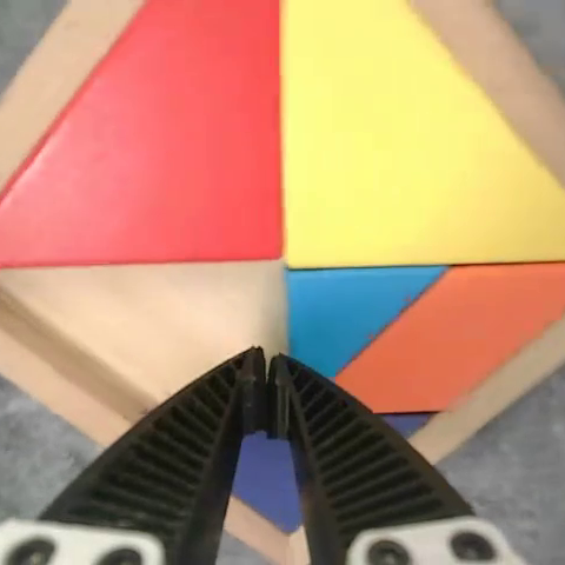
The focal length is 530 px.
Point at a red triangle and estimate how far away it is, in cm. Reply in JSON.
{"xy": [157, 153], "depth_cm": 10.6}
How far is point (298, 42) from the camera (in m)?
0.10
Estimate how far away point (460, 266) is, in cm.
11.3
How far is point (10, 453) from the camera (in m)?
0.14
